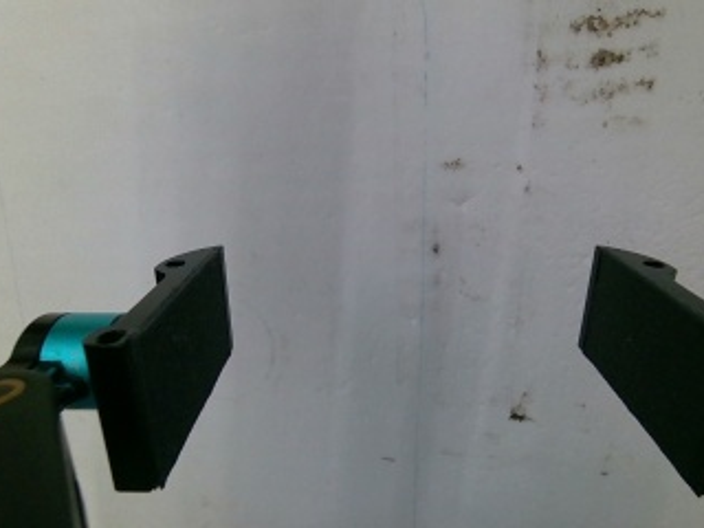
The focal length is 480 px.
**Need the closer of the spot at (190, 192) and the spot at (641, 370) to the camera.
A) the spot at (641, 370) B) the spot at (190, 192)**
A)

**What depth does the camera see the spot at (533, 342) at?
A) 182mm B) 110mm C) 40mm D) 66mm**
A)

**Tell me if the spot at (199, 245) is beyond 300mm from the camera.
A) No B) Yes**
A)

**Which is farther from the spot the photo was taken from, the spot at (647, 56) or the spot at (201, 148)?
A) the spot at (201, 148) B) the spot at (647, 56)**
A)

**how far away is the spot at (504, 421) from the camera in this shot
A) 191mm B) 115mm C) 315mm**
A)

**need distance the spot at (641, 370) to the spot at (533, 342)
A) 98mm B) 56mm C) 18mm D) 31mm**
A)

**Taking depth into account, what's the distance between the spot at (190, 192) and the spot at (199, 245)?
A) 77mm B) 41mm C) 21mm D) 11mm**
C)

